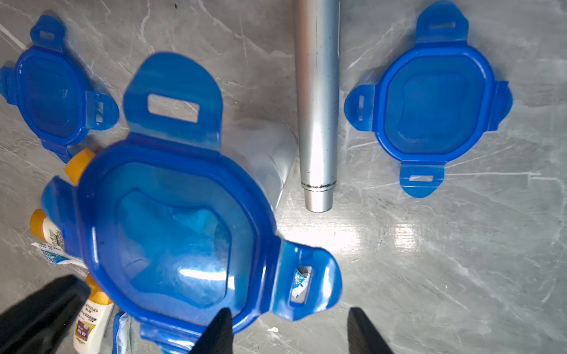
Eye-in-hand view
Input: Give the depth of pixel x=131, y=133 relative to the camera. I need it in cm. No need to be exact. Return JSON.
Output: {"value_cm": 9}
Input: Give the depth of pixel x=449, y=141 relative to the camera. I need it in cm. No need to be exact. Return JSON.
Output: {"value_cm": 19}
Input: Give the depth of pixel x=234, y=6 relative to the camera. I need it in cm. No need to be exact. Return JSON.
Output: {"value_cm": 20}
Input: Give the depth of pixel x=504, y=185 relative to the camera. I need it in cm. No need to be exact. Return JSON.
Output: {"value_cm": 20}
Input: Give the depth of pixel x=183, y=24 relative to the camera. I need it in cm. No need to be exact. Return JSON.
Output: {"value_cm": 21}
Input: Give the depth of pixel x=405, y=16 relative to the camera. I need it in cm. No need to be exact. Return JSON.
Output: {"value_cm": 18}
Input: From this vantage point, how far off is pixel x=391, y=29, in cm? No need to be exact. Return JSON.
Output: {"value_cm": 19}
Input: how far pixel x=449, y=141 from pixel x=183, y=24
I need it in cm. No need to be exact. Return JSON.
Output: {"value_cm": 23}
